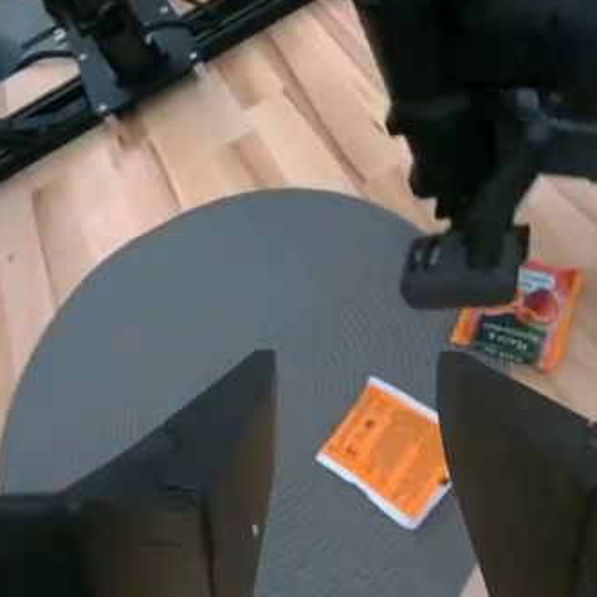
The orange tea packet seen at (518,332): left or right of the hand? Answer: Right
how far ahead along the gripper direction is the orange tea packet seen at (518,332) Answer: Approx. 239 millimeters
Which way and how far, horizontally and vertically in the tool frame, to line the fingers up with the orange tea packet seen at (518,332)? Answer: Right: 124 millimeters, down: 109 millimeters
